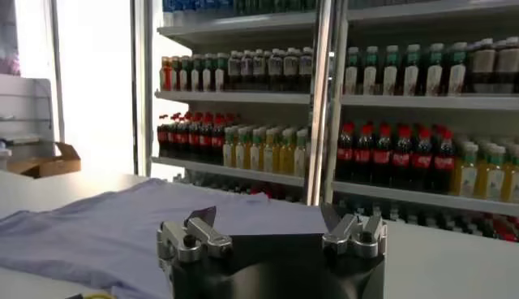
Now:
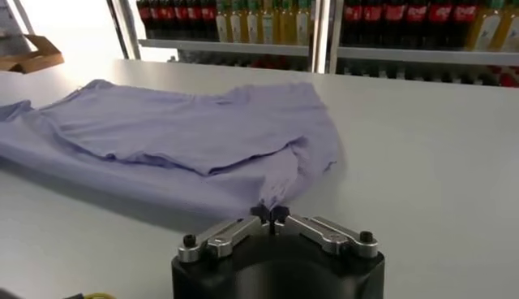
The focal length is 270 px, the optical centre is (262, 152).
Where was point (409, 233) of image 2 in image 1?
out of view
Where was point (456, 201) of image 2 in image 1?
out of view
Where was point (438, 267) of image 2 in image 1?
out of view
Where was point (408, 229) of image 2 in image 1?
out of view
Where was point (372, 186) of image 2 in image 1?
out of view
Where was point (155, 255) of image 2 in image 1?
out of view
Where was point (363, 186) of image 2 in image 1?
out of view
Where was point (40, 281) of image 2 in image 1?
out of view
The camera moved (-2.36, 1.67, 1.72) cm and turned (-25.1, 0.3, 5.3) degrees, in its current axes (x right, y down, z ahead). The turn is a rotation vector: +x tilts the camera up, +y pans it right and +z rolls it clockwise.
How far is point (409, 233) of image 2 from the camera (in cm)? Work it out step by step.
Match in image 1: out of view, so can't triangulate
Depth by eye ≈ 25.4 cm
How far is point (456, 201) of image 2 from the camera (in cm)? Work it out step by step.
Match in image 1: out of view, so can't triangulate
Depth by eye ≈ 28.3 cm
